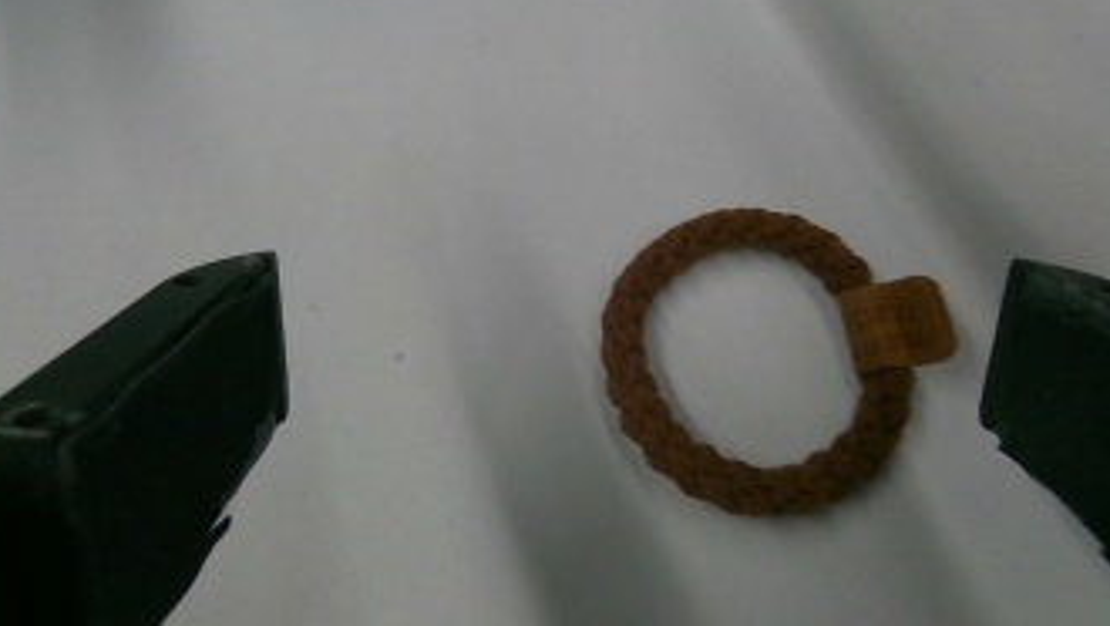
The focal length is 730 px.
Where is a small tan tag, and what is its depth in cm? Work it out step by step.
Location: (893, 314)
Opposite edges: (888, 284), (908, 366)
Size in the image = √((908 − 888)² + (366 − 284)²) = 84 px
Physical size ≈ 1.4 cm
Distance = focal length × physical size / size in the image = 730 × 1.4 / 84 = 12.2 cm
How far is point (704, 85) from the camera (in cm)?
15.2
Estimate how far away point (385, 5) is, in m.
0.177
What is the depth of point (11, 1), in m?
0.203
